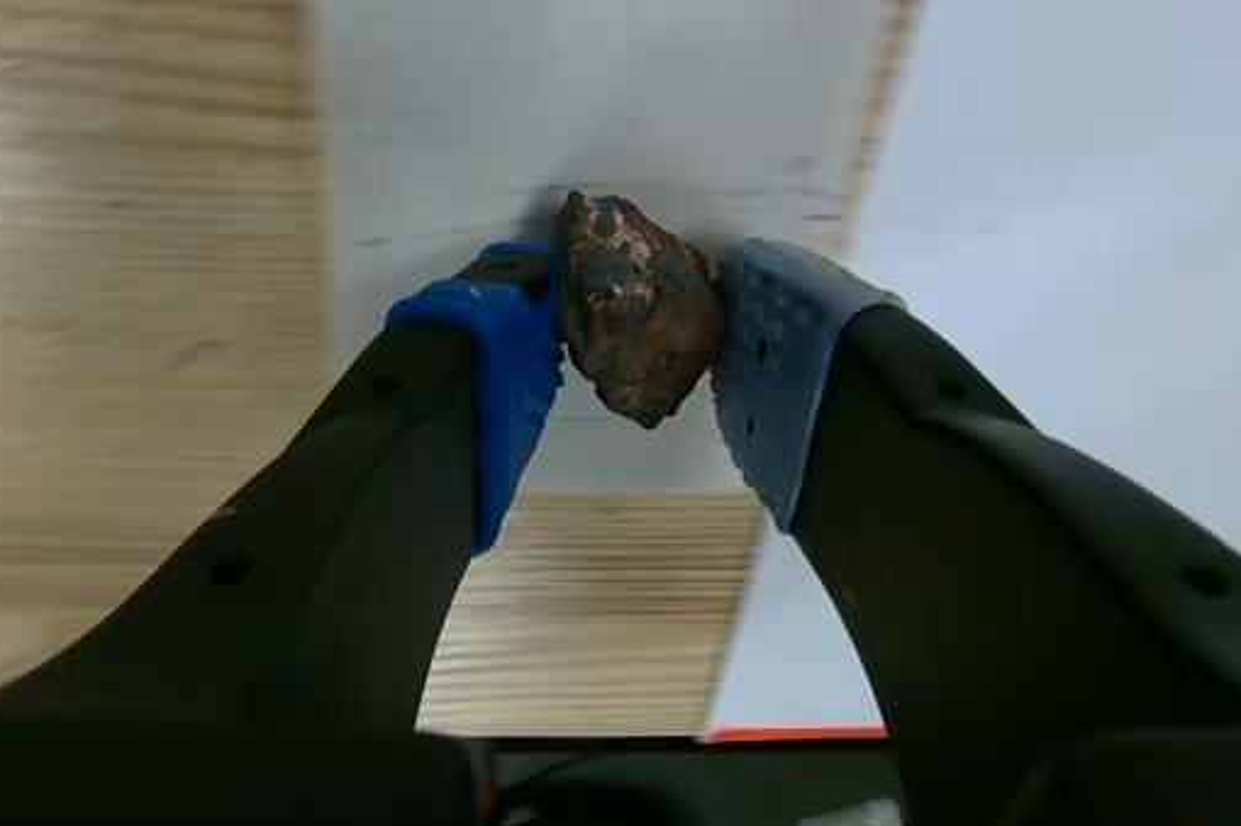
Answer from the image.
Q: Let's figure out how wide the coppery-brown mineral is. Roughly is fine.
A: ~21 millimetres
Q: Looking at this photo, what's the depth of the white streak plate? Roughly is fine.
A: ~100 millimetres
